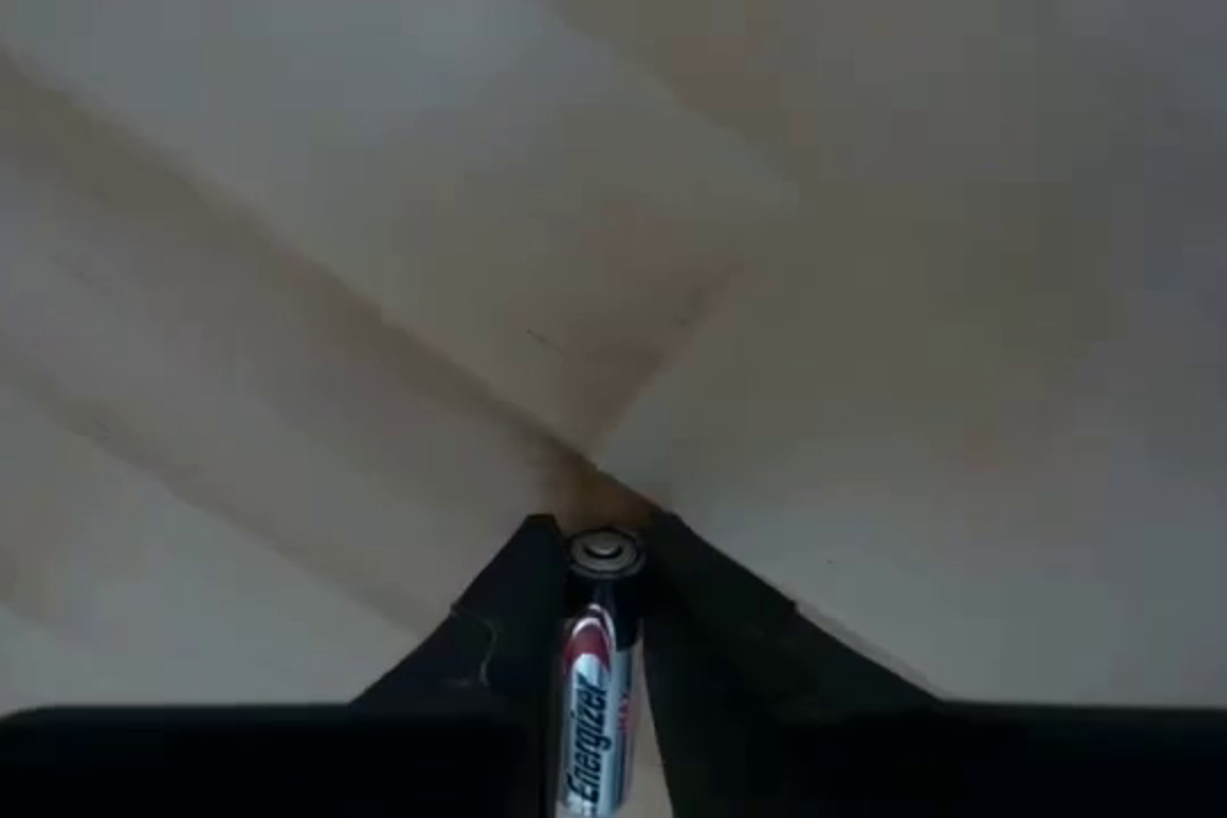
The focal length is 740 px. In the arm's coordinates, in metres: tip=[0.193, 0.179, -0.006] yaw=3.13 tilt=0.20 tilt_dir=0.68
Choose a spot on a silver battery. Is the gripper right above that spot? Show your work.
Silver battery: at (591, 669)
Going straight down, the gripper lands at: (603, 539)
Gap right in the image ≈ 0.000 m
Gap up in the image ≈ -0.008 m
Image right, in the arm's axes = (cos(yaw), sin(yaw)) = (cos(3.13), sin(3.13)) = (-1.000, 0.012)
Image up, in the arm's axes = (-sin(yaw), cos(yaw)) = (-0.012, -1.000)
Move = gap right * image right + gap up * image up = 0.000 * (-1.000, 0.012) + (-0.008) * (-0.012, -1.000) = (0.000, 0.008) m
New position = tip + move = (0.193, 0.179) + (0.000, 0.008) = (0.193, 0.187) m
Length of the move = sqrt(0.000^2 + 0.008^2) = 0.008 m
Lined up (within 0.02 m)? 0.008 < 0.02, so yes
